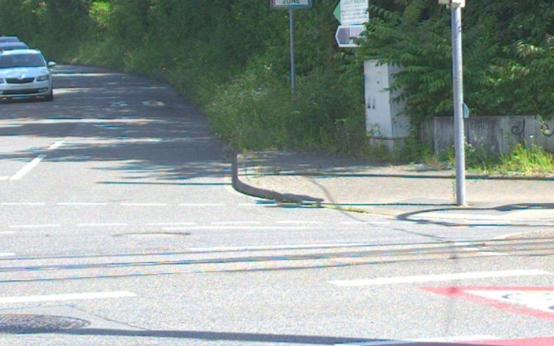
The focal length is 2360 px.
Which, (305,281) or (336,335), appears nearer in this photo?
(336,335)

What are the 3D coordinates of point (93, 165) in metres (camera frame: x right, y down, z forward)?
(-2.74, -0.11, 35.42)

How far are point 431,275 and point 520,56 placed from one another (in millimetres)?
17288

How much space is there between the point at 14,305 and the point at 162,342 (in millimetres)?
2114

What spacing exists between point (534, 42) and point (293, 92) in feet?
30.0

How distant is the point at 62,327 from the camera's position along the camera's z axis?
46.5ft

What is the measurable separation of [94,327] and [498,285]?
3.14 m

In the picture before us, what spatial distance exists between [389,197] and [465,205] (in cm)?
122

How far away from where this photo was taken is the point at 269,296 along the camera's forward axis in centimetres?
1563

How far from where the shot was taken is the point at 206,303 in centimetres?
1526

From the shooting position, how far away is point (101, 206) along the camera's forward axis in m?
27.7

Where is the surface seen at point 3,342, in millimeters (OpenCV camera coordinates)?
(-1550, 953, 13464)

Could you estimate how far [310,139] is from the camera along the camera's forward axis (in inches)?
1415

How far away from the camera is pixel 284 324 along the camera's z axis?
14180 millimetres

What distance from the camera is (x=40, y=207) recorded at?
1085 inches

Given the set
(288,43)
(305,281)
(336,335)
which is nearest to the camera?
(336,335)

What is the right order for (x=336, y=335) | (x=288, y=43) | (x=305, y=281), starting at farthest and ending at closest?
1. (x=288, y=43)
2. (x=305, y=281)
3. (x=336, y=335)

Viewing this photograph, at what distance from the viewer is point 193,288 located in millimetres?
16091

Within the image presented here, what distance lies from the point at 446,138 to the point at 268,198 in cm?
436

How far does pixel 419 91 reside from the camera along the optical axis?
106ft

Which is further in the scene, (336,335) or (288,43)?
(288,43)

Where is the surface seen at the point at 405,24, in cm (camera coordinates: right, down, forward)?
(184, -211, 3373)
